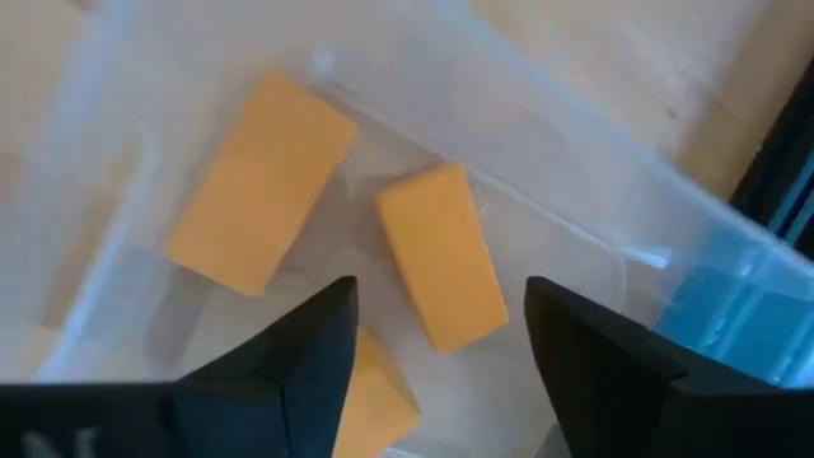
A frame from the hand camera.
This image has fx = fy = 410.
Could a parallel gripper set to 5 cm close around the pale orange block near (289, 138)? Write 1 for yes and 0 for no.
1
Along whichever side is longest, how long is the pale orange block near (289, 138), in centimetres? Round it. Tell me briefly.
Around 6 cm long.
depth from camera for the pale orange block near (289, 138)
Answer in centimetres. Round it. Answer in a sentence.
The depth is 11 cm.
